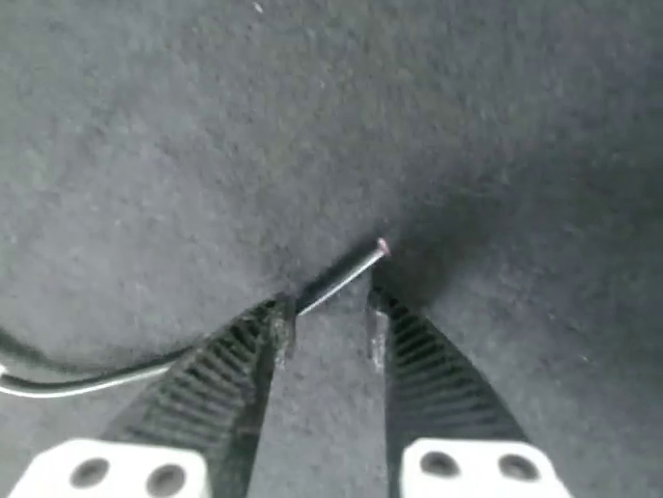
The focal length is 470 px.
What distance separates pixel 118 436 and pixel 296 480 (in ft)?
0.265

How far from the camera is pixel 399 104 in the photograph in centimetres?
9.9

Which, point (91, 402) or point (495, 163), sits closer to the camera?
point (495, 163)

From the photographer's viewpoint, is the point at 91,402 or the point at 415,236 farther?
the point at 91,402

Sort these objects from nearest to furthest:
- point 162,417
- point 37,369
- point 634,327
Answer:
point 162,417 → point 634,327 → point 37,369

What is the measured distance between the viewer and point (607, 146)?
95 mm

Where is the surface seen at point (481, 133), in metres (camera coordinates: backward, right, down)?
(-0.098, 0.032, -0.023)

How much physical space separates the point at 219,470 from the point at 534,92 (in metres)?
0.091

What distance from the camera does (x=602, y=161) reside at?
0.097 m

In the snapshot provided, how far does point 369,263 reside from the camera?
0.374 ft

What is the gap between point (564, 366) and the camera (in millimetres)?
116

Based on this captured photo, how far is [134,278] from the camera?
0.418 ft

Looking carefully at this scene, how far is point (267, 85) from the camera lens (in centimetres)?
10.2

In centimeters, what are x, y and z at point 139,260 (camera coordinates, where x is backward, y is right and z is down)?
(-12.5, -4.9, 0.5)

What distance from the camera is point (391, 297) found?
0.115m

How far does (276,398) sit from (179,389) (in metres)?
0.048

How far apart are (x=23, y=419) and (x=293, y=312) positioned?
10.7cm
